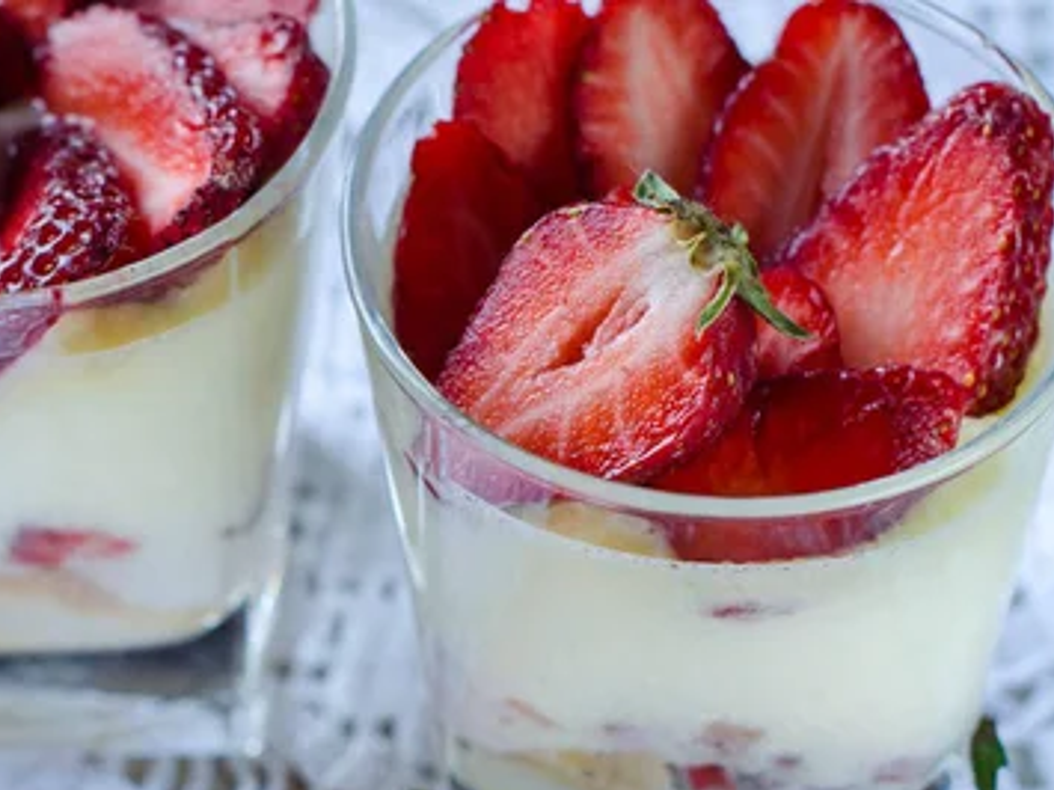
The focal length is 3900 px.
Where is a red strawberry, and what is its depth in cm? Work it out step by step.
Position in the image: (613, 337)
Endpoints: (476, 420), (749, 253)
Apparent span = sqrt((749 - 476)^2 + (420 - 253)^2) = 320 px
Actual span: about 3.1 cm
Distance from the camera = focal length * actual span / apparent span = 3900 * 3.1 / 320 = 37.8 cm
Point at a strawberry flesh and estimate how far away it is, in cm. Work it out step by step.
Position in the image: (945, 245)
Endpoints: (904, 363), (999, 84)
Apparent span = sqrt((999 - 904)^2 + (363 - 84)^2) = 295 px
Actual span: about 3.0 cm
Distance from the camera = focal length * actual span / apparent span = 3900 * 3.0 / 295 = 39.7 cm
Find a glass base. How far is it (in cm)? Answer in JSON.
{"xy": [46, 696], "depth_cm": 46.0}
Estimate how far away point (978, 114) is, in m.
0.392
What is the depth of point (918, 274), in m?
0.390
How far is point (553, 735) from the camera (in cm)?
41.9
